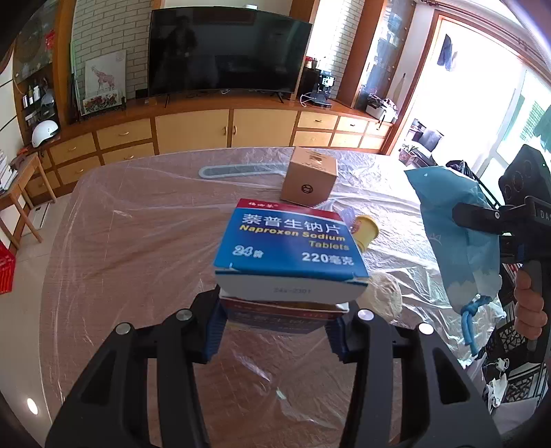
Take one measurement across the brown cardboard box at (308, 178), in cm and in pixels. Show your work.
Real span ≈ 5.7 cm
Edge pixels: (286, 172), (333, 185)
Span in pixels = √((333 − 286)² + (185 − 172)²) = 49 px
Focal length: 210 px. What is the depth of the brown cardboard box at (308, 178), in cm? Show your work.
Depth = focal length × real span / span in pixels = 210 × 5.7 / 49 = 24.4 cm
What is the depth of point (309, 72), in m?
1.56
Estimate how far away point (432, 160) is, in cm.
224.4
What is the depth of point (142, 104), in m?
1.22
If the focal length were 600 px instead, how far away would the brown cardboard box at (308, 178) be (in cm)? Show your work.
Depth = focal length × real span / span in pixels = 600 × 5.7 / 49 = 69.8 cm
